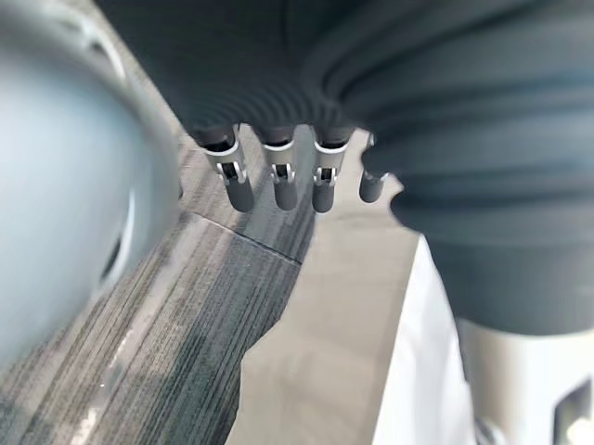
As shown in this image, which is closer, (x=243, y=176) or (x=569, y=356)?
(x=569, y=356)

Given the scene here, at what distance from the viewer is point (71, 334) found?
440 mm

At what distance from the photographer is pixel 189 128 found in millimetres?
96

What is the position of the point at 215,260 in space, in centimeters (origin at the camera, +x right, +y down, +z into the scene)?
(-17.4, 5.6, 54.6)

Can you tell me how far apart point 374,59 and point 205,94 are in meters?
0.05

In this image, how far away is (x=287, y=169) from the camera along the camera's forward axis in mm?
154

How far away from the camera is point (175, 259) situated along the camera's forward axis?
517mm

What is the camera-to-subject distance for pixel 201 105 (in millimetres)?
82

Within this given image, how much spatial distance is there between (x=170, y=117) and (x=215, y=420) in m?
0.58

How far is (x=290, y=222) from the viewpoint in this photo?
0.63 meters

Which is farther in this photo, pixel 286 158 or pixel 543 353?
pixel 286 158

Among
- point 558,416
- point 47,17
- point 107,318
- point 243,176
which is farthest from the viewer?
point 107,318

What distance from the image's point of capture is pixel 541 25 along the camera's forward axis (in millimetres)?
40

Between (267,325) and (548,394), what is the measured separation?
53.6 cm

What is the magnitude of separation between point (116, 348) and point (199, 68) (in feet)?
1.76

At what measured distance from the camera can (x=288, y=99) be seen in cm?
7.3

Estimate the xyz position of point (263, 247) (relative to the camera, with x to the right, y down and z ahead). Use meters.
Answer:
(-0.088, 0.035, 0.591)

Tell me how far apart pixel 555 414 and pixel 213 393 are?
0.55m

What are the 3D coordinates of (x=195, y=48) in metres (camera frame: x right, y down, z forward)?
(-0.024, -0.040, 0.062)

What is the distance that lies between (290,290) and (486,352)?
0.54 meters

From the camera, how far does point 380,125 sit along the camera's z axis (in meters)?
0.06

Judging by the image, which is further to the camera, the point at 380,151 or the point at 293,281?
the point at 293,281

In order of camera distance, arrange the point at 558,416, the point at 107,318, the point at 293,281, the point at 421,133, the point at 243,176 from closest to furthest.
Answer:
1. the point at 421,133
2. the point at 558,416
3. the point at 243,176
4. the point at 107,318
5. the point at 293,281
